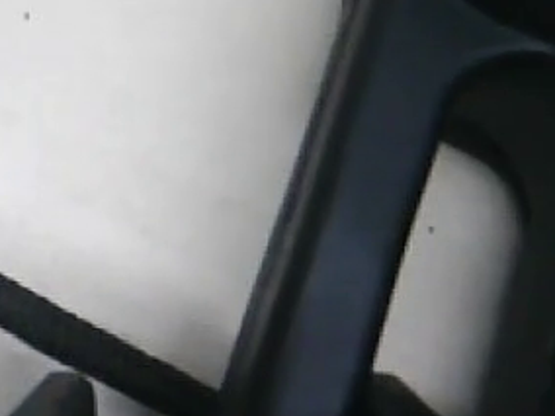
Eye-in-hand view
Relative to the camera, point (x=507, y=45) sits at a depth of 12 centimetres.
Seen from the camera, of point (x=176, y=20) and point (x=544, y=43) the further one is point (x=176, y=20).
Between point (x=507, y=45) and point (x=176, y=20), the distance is 6 centimetres.
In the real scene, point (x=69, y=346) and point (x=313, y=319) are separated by 5 centimetres, point to point.
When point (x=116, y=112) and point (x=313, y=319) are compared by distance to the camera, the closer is point (x=313, y=319).
